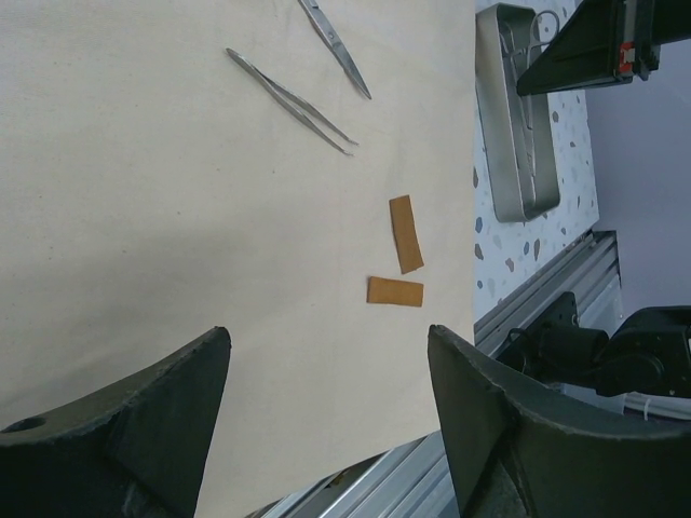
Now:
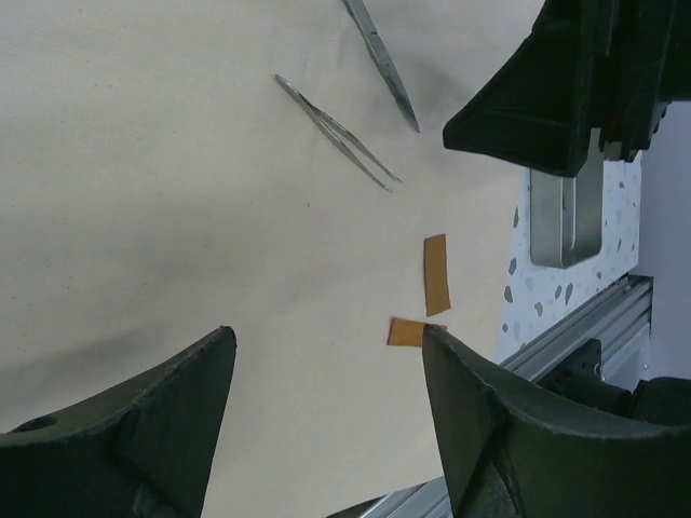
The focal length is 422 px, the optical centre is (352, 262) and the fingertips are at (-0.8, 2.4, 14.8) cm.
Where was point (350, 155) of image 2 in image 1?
[308, 123]
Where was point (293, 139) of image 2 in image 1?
[251, 112]
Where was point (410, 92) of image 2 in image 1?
[357, 61]
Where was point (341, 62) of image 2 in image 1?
[287, 34]
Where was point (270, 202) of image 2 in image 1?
[237, 171]
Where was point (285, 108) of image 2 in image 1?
[240, 82]
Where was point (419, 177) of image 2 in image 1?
[376, 140]
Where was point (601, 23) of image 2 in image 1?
out of view
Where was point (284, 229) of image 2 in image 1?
[253, 196]
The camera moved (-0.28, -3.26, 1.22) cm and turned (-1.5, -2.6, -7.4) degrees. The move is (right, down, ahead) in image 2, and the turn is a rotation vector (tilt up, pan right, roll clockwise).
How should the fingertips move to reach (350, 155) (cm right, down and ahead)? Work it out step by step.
Match in image 1: (308, 123)
Lens distortion: small
Corrected for the turn = (308, 123) rotated by (1.5, 2.6, 7.4) degrees = (346, 108)
Shift in y = 108 - 155 = -47 px
Pixels from centre = 108 - 262 = -154 px
Depth = (focal length * move down - pixels from centre * move ahead) / shift = (422 * (-3.26) - (-154) * 1.22) / (-47) = (-1375.72 - (-187.88)) / (-47) = -1187.84 / (-47) = 25.3 cm
Right of the camera = (x - centre x) * depth / focal length = (350 - 352) * 25.3 / 422 = -0.1 cm
Down from the camera = (y - centre y) * depth / focal length = (155 - 262) * 25.3 / 422 = -6.4 cm
Offset = (right, down, depth) - fingertips = (-0.1, -6.4, 25.3) - (-0.8, 2.4, 14.8) = (0.7, -8.8, 10.5) cm
Between the fingers? no
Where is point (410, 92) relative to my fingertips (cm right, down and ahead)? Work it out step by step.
Match in image 1: (357, 61)
Lens distortion: small
Corrected for the turn = (357, 61) rotated by (1.5, 2.6, 7.4) degrees = (403, 50)
Shift in y = 50 - 92 = -42 px
Pixels from centre = 50 - 262 = -212 px
Depth = (focal length * move down - pixels from centre * move ahead) / shift = (422 * (-3.26) - (-212) * 1.22) / (-42) = (-1375.72 - (-258.64)) / (-42) = -1117.08 / (-42) = 26.6 cm
Right of the camera = (x - centre x) * depth / focal length = (410 - 352) * 26.6 / 422 = 3.7 cm
Down from the camera = (y - centre y) * depth / focal length = (92 - 262) * 26.6 / 422 = -10.7 cm
Offset = (right, down, depth) - fingertips = (3.7, -10.7, 26.6) - (-0.8, 2.4, 14.8) = (4.5, -13.1, 11.8) cm
Between the fingers? no
